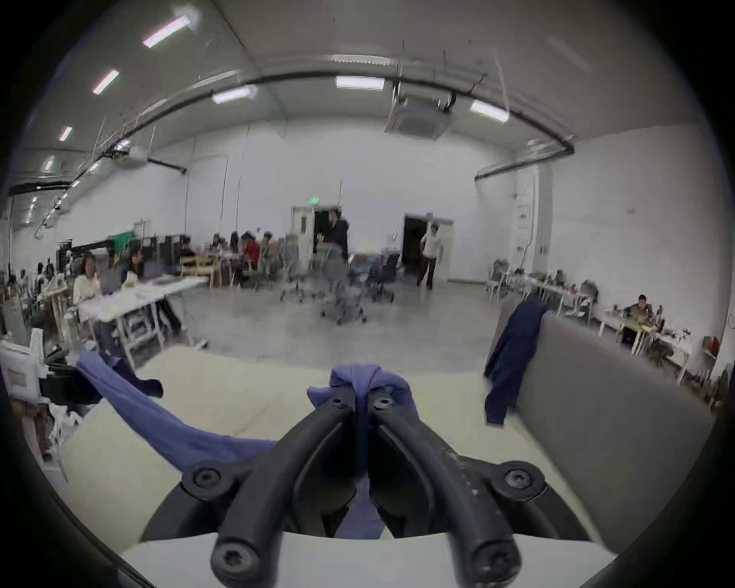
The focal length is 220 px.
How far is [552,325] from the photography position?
63.5 centimetres

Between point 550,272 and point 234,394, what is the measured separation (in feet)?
26.80

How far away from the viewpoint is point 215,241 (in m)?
5.15

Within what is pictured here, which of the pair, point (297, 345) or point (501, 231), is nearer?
point (297, 345)

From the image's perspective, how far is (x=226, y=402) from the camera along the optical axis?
737mm

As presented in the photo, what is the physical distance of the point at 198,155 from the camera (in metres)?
5.38

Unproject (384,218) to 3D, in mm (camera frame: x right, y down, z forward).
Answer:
(515, -2366, 6444)

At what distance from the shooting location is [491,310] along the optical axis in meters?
4.29

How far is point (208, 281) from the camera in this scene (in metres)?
4.18

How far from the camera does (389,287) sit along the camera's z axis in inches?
217.64

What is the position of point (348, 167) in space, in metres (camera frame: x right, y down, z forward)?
(-0.612, -3.945, 6.000)

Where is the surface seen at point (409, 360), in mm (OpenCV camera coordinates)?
(435, 694, 2182)

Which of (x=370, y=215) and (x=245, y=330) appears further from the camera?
(x=370, y=215)

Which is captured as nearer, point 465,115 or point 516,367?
point 516,367

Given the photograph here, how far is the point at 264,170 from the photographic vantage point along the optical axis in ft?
19.19

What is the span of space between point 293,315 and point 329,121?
21.038 feet

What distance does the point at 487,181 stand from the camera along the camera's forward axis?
20.220 feet

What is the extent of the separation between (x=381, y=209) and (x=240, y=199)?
4.71 metres

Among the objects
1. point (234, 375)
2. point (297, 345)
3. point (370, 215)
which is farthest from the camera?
point (370, 215)

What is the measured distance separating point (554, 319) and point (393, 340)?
207.1 cm

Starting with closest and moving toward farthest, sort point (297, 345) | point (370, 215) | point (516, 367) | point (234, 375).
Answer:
1. point (516, 367)
2. point (234, 375)
3. point (297, 345)
4. point (370, 215)

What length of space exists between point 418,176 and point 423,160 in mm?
610

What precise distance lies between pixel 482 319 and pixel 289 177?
663.2cm
